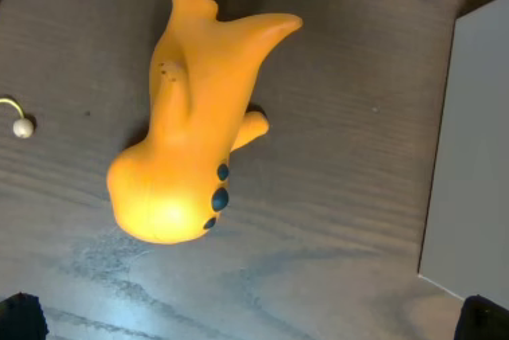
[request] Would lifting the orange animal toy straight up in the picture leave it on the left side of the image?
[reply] yes
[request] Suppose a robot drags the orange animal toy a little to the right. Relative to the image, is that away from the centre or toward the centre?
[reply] toward the centre
